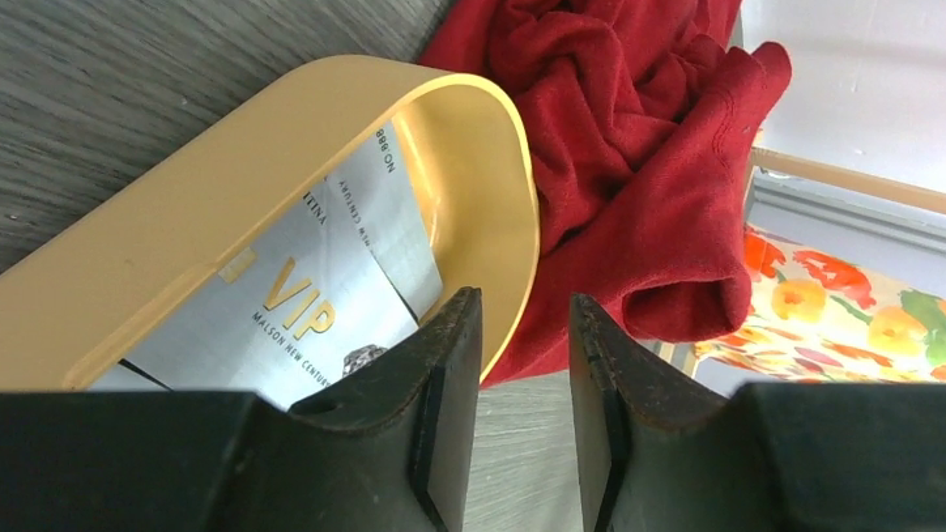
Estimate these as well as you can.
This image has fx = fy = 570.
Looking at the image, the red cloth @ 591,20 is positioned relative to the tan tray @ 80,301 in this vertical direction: up.
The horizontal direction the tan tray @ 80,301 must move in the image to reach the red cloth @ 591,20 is right.
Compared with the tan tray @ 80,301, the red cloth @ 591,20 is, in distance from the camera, farther.
